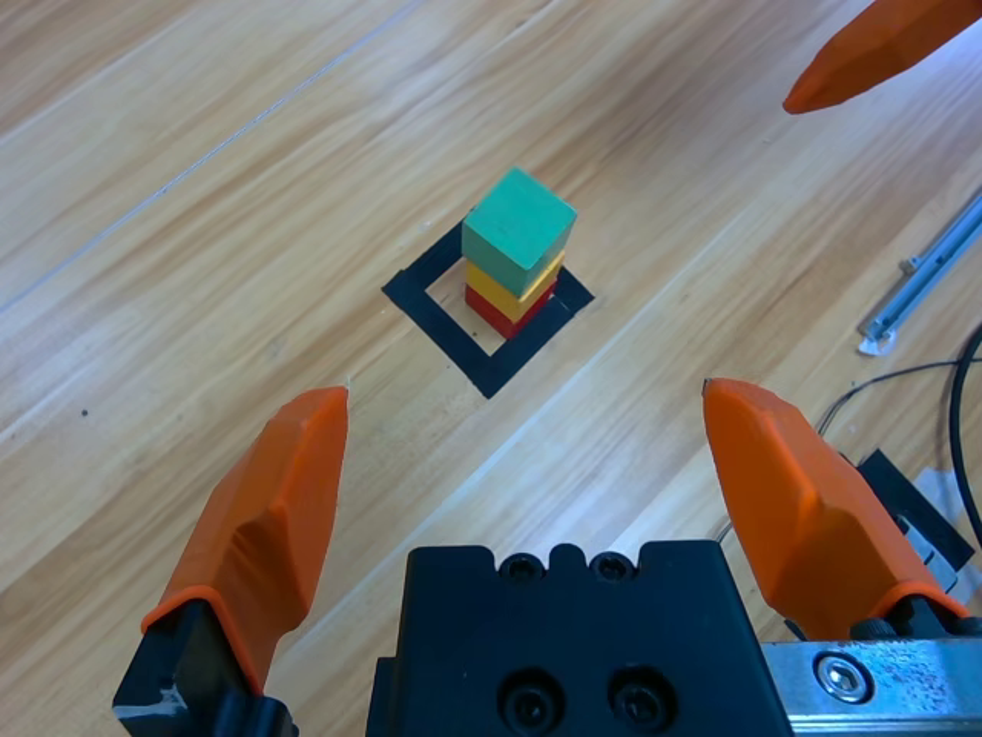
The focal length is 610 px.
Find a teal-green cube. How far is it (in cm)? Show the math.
Location: (516, 231)
Opposite edges: (485, 272), (547, 188)
Size in the image = sqrt((547 - 485)**2 + (272 - 188)**2) = 104 px
Real size ~ 5.3 cm
Distance from the camera = focal length * real size / size in the image = 610 * 5.3 / 104 = 31.1 cm
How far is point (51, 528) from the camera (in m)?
0.356
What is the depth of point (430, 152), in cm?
42.7
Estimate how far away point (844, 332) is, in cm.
41.7
